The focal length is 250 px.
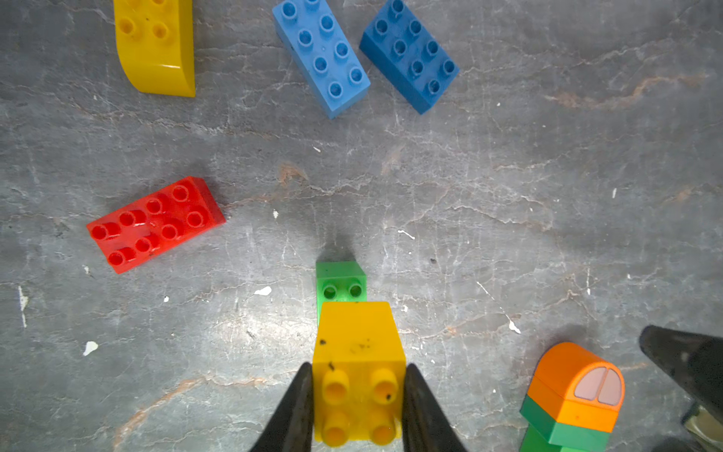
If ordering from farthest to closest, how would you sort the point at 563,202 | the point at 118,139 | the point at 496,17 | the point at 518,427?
the point at 518,427, the point at 563,202, the point at 496,17, the point at 118,139

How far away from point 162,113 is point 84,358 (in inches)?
6.38

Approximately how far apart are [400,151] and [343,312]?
0.421 ft

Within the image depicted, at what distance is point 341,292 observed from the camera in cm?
15.7

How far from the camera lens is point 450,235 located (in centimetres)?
20.9

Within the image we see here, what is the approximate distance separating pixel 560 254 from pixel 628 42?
0.180 meters

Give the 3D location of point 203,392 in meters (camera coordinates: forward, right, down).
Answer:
(0.186, -0.115, 0.113)

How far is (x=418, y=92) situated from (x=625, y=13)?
0.209 meters

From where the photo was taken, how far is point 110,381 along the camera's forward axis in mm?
174

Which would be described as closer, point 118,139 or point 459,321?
point 118,139

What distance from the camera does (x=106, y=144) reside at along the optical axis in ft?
0.519

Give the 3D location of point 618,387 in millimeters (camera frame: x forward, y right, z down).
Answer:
(222, 229, 130)

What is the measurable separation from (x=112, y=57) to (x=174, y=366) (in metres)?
0.193

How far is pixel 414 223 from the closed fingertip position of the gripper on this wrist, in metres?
0.128

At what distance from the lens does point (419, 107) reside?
0.611ft

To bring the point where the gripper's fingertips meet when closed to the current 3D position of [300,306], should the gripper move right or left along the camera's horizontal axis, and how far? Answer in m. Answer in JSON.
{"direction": "left", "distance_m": 0.044}

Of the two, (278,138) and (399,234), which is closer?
(278,138)

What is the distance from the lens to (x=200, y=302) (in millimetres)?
179

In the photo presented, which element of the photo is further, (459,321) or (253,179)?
(459,321)

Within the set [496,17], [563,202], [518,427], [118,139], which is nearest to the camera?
[118,139]

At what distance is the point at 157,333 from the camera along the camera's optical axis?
176mm

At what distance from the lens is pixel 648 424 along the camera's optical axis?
0.924ft

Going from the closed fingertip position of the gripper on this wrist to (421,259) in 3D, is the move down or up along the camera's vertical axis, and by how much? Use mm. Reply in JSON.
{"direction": "up", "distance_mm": 27}

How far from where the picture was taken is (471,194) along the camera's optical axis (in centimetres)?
20.8

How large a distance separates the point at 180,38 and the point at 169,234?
106 mm

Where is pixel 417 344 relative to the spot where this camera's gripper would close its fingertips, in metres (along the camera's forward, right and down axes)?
(0.120, 0.050, 0.042)

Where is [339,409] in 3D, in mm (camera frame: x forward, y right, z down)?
(82, -6, 55)
